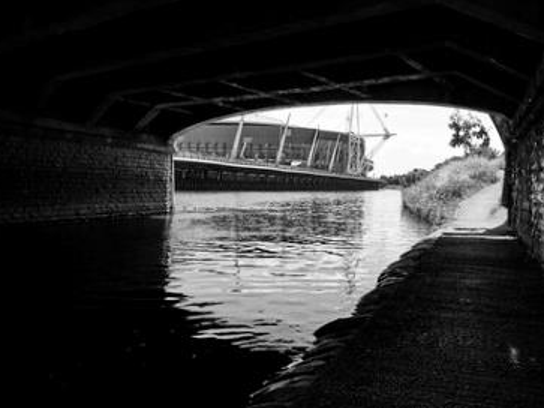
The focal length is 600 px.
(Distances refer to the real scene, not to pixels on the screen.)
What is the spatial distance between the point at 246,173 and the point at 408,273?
6484cm

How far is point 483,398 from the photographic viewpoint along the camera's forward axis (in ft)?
11.8

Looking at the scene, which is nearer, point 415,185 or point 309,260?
point 309,260

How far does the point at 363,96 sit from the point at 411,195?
20.4 metres

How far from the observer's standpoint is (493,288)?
7252 millimetres

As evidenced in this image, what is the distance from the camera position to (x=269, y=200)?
47525 millimetres

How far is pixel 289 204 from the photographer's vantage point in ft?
132

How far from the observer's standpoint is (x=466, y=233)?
14.6 metres

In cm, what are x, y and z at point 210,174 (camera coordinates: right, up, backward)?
(-716, 345, -7161)

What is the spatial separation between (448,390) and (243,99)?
18116mm

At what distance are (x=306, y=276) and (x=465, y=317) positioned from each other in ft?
15.9

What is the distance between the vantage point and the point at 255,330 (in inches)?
266

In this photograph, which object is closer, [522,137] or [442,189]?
[522,137]

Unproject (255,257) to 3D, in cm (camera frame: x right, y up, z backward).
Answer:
(-34, -111, -1285)

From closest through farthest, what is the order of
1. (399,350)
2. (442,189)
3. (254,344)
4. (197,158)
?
1. (399,350)
2. (254,344)
3. (442,189)
4. (197,158)

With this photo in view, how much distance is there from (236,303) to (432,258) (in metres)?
3.62

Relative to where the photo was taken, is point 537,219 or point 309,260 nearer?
point 537,219

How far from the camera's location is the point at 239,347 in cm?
614

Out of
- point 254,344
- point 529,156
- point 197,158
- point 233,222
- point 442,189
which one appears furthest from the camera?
point 197,158

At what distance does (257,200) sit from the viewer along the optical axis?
1859 inches

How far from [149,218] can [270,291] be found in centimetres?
1600

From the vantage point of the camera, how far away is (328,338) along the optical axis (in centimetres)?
581

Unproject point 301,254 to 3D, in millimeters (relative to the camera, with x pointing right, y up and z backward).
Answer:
(673, -1115, -13561)
